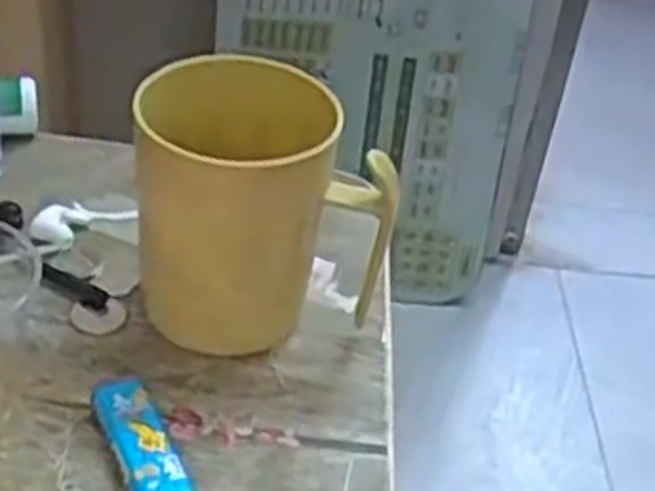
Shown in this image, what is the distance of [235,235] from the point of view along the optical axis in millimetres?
435

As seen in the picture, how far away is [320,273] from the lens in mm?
535

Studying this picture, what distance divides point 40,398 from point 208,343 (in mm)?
75

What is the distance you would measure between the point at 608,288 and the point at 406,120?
0.476 metres

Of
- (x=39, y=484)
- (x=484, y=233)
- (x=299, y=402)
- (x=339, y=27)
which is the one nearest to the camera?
(x=39, y=484)

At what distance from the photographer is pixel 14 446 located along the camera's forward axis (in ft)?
1.393

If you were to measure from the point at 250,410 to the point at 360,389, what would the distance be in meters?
0.050

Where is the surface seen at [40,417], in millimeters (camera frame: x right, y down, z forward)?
(-116, 70, 437)

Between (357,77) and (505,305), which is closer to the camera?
(357,77)

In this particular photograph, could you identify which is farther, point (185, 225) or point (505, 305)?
point (505, 305)

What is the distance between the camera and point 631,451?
1446mm

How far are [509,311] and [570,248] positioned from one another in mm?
225

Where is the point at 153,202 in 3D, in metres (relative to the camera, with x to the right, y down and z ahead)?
(-0.070, -0.017, 0.439)

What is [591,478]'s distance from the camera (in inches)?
55.14

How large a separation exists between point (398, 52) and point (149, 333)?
1.011 metres

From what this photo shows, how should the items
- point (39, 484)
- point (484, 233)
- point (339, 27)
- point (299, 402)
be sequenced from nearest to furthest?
point (39, 484)
point (299, 402)
point (339, 27)
point (484, 233)

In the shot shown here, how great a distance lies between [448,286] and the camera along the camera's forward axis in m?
1.613

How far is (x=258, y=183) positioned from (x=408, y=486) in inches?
36.26

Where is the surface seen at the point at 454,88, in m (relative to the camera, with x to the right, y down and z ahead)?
(0.166, -0.206, 1.448)

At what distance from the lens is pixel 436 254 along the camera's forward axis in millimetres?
1588

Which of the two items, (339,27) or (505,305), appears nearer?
(339,27)

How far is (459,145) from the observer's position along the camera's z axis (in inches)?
59.79

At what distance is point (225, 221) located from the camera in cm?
43.0
